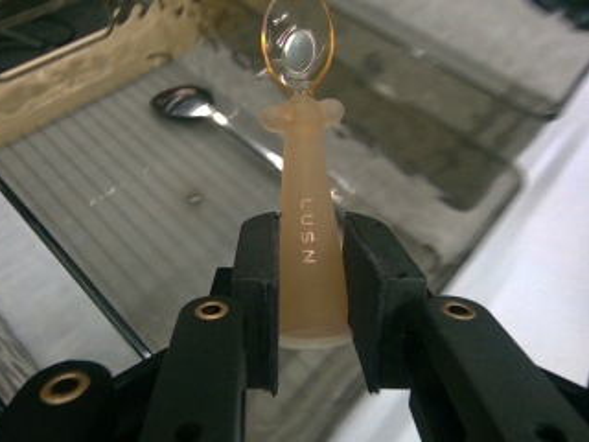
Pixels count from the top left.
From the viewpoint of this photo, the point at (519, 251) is 240 mm away.
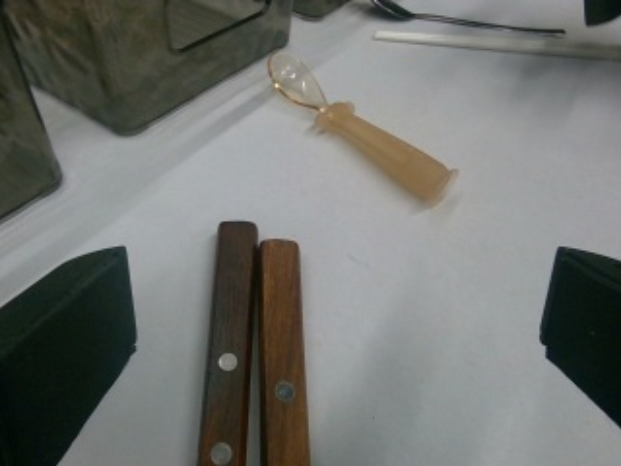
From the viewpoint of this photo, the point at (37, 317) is 60 mm away.
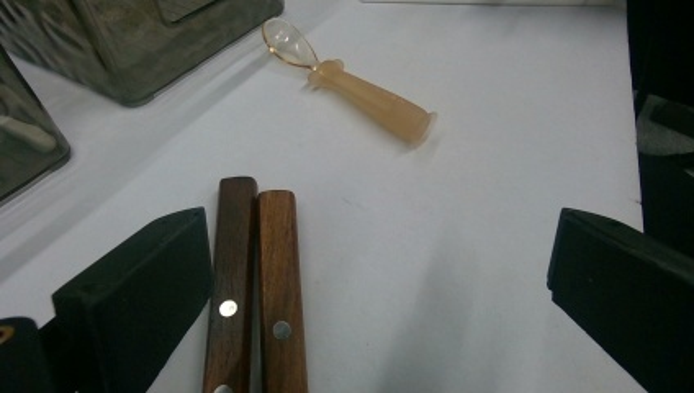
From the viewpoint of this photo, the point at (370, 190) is 172 mm away.
